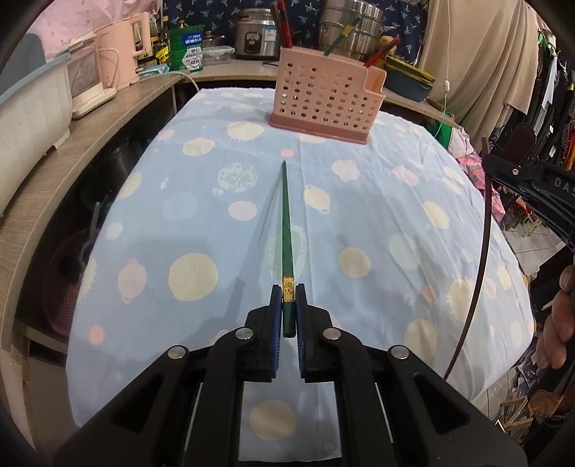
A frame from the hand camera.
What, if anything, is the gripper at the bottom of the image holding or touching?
A thin, dark green stick
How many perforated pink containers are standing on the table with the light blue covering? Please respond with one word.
One
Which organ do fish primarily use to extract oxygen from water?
Their gills
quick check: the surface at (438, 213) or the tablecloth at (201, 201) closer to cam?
the tablecloth at (201, 201)
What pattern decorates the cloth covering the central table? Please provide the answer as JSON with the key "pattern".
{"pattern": "polka dots"}
